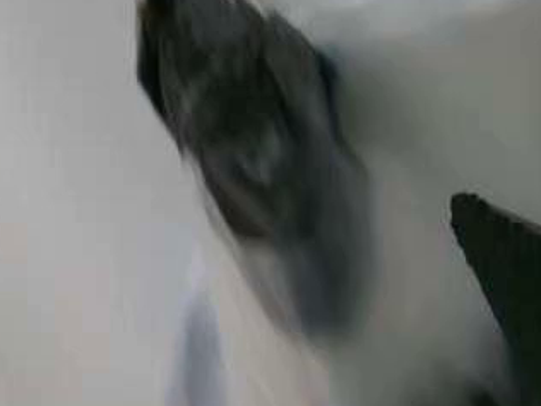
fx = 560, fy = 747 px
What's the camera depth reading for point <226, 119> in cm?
18.8
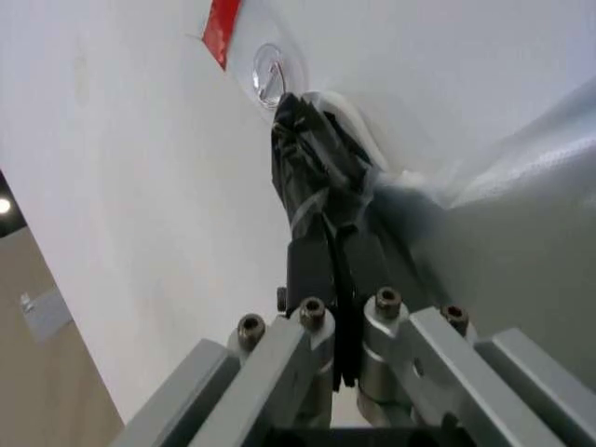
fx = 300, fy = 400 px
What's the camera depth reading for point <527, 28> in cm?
10.3
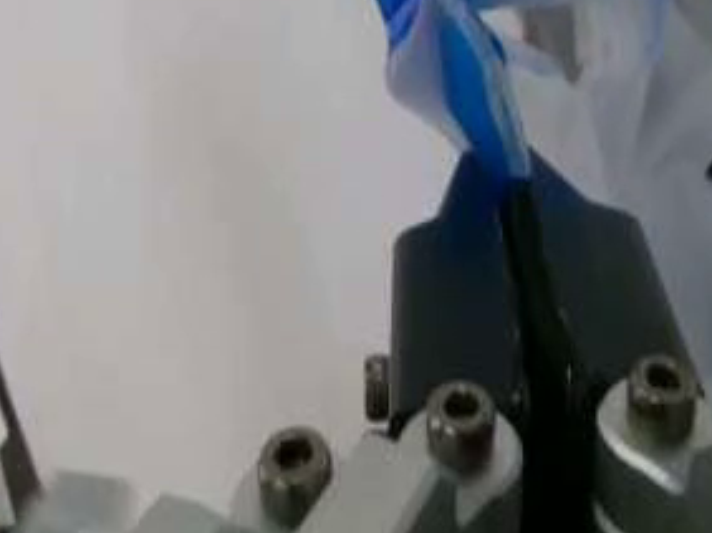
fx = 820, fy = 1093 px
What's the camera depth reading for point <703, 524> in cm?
8.2
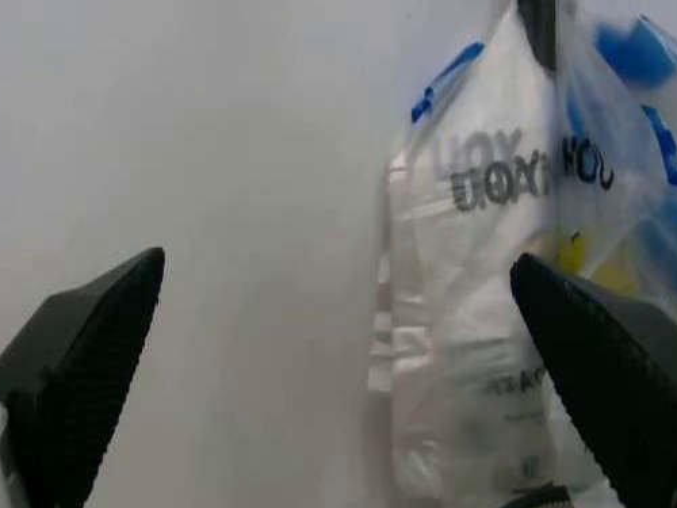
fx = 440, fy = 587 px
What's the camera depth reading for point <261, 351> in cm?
45.6
